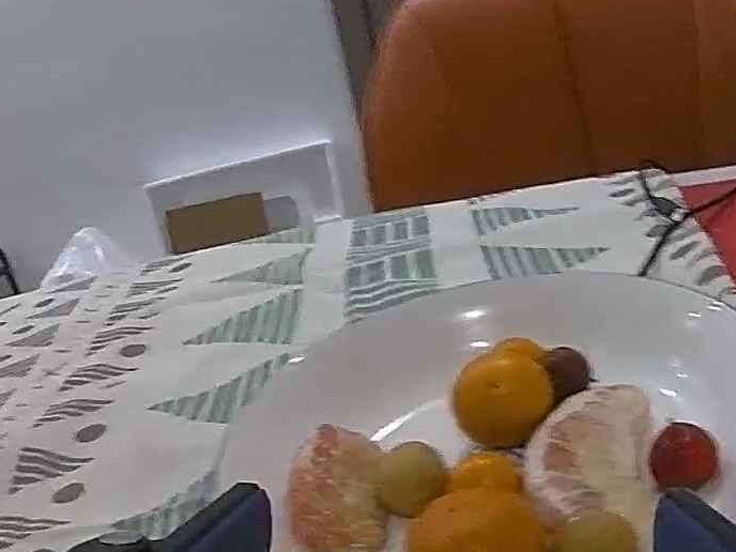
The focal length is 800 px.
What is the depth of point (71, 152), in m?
1.75
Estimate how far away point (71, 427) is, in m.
0.38
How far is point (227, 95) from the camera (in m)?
1.71
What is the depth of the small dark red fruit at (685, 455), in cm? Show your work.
Actual size ≈ 2.3 cm
Endpoints: (649, 455), (718, 455)
Size in pixels = 718 - 649 = 69 px
Depth = focal length · actual size / size in pixels = 800 · 2.3 / 69 = 26.7 cm
